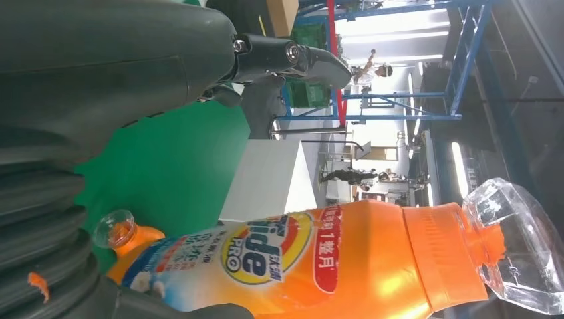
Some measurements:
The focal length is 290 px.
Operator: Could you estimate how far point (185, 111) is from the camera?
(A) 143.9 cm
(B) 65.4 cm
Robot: B
